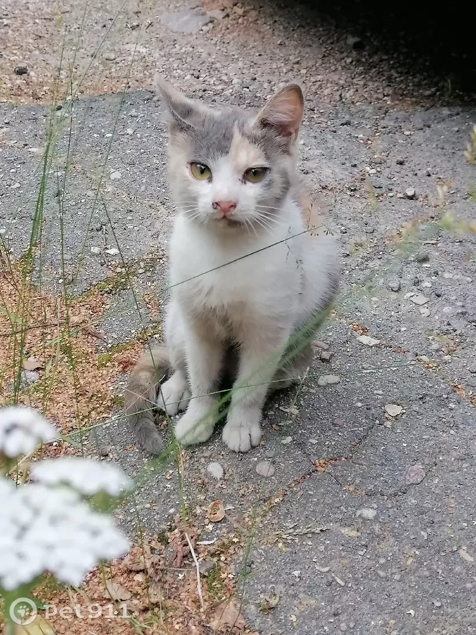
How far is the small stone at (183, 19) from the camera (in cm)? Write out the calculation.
Edges: (164, 25), (212, 17)
Actual span ≈ 7.8 cm
Span in the image = sqrt((212 - 164)^2 + (25 - 17)^2) = 49 px
Focal length ≈ 690 px
Distance = focal length * actual span / span in the image = 690 * 7.8 / 49 = 109.8 cm
